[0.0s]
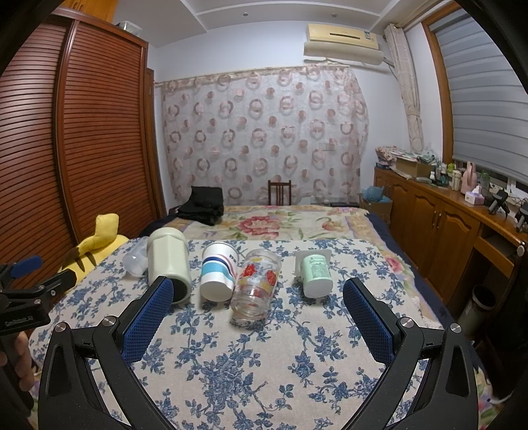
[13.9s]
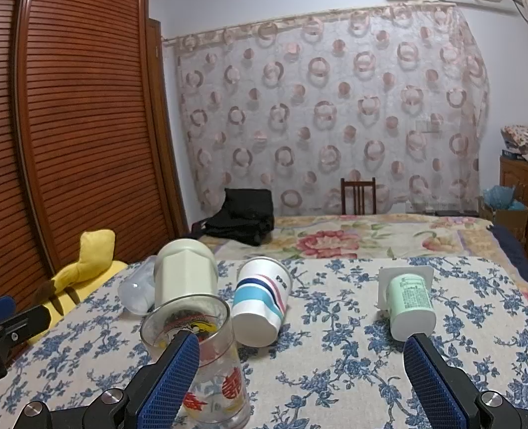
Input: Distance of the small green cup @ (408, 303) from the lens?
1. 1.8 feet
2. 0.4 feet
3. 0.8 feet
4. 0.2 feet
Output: 3
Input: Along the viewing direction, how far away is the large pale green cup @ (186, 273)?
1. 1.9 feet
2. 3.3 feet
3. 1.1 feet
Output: 3
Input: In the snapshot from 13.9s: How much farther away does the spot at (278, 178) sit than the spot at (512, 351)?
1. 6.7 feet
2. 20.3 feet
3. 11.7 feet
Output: 1
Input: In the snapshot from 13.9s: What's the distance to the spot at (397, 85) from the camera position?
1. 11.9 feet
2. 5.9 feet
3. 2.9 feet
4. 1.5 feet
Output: 2
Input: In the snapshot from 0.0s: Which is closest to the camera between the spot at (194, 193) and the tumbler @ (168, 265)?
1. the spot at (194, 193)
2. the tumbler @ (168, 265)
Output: 2
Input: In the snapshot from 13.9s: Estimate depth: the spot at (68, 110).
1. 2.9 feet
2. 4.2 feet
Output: 1
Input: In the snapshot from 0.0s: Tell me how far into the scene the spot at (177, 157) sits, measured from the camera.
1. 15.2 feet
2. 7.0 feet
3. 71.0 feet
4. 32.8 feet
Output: 2
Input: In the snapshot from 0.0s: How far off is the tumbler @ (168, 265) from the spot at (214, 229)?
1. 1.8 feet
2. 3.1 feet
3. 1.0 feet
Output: 2
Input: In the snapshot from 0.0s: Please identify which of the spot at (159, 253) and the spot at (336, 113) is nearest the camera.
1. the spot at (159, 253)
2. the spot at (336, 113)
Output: 1
